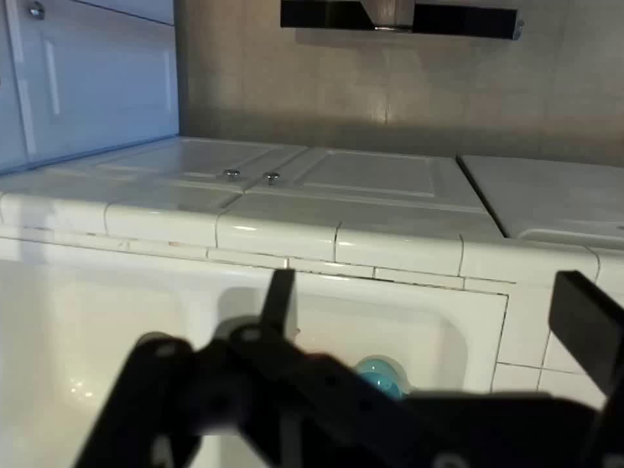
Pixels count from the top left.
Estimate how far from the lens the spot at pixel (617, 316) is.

0.123 metres.

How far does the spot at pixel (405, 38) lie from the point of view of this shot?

1.177 metres.

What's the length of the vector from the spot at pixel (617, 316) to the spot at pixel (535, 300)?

0.506 metres.

